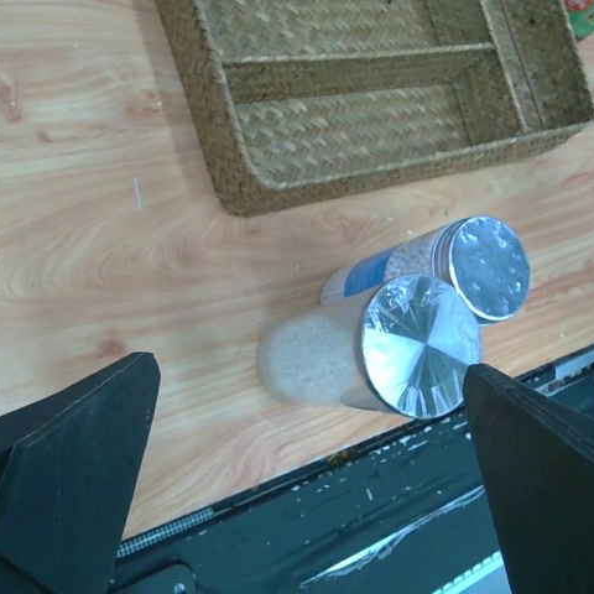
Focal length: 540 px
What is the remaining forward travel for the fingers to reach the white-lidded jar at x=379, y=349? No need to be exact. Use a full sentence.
The fingertips would come level with the white-lidded jar at x=379, y=349 after a forward move of 57mm.
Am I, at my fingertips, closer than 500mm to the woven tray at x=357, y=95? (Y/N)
Y.
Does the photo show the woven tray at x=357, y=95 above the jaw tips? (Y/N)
Y.
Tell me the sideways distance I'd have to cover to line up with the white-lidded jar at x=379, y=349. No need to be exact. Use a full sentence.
Compared with the fingertips, the white-lidded jar at x=379, y=349 sits off to the side by 31mm right.
